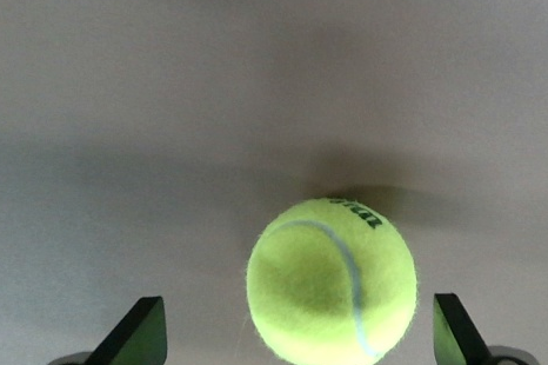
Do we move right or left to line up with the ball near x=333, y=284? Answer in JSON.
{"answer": "right"}

